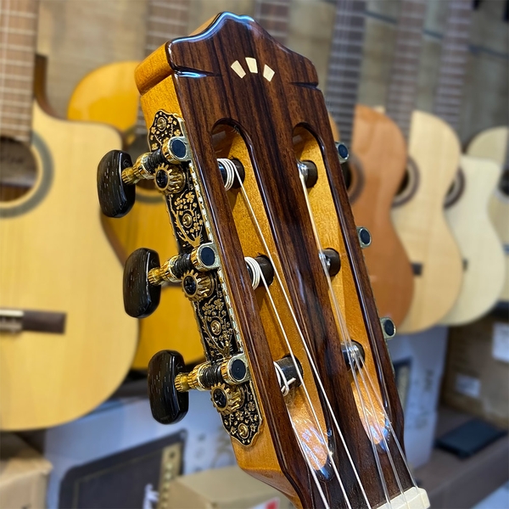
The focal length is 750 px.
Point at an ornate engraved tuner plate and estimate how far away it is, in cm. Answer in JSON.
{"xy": [215, 299], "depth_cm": 24.0}
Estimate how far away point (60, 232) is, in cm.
35.7
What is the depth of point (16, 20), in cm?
35.9
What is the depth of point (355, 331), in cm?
27.6
